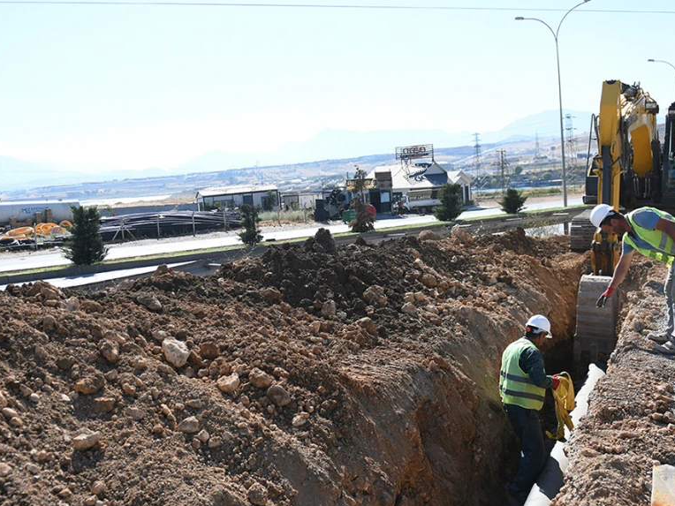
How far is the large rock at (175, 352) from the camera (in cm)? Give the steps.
Endpoints: (175, 338), (175, 367)
Actual span ≈ 28.1 cm
Span in the image = 367 - 338 = 29 px
Focal length ≈ 710 px
Depth = focal length × actual span / span in the image = 710 × 28.1 / 29 = 688.0 cm
